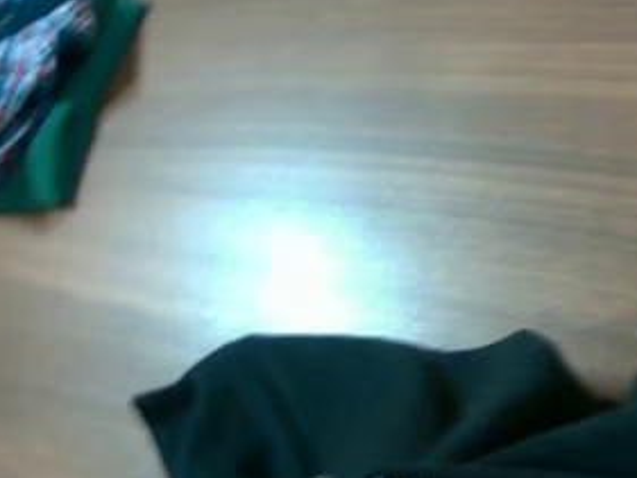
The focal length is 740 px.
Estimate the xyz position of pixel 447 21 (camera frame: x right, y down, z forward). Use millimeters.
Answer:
(96, -160, 535)

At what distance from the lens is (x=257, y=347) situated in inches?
20.15

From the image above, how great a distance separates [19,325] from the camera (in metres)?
0.651

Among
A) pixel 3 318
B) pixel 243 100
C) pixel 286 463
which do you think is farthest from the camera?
pixel 3 318

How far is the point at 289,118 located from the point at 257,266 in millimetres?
120

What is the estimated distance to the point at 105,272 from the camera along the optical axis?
62.0cm

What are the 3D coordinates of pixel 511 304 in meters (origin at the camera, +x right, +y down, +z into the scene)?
(0.118, 0.040, 0.442)

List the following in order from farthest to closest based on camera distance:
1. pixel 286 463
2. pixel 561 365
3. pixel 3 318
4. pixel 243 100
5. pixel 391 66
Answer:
pixel 3 318 > pixel 243 100 > pixel 391 66 > pixel 286 463 > pixel 561 365

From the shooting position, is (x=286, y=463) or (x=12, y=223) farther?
(x=12, y=223)

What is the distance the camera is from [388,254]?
496mm

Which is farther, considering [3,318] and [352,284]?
[3,318]

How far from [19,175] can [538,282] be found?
0.465 meters

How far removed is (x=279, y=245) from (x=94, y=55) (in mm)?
284

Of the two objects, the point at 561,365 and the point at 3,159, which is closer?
the point at 561,365

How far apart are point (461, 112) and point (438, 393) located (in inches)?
7.73

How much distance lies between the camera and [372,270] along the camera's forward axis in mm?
498

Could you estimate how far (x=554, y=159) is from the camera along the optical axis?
459 mm

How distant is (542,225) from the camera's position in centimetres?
44.9

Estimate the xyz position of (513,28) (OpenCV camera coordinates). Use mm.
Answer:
(137, -147, 506)

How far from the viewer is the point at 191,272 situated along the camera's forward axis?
0.576 m

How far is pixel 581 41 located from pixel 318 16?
21.8cm

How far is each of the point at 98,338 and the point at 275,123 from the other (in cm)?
22.2

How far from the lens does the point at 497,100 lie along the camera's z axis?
0.493 m
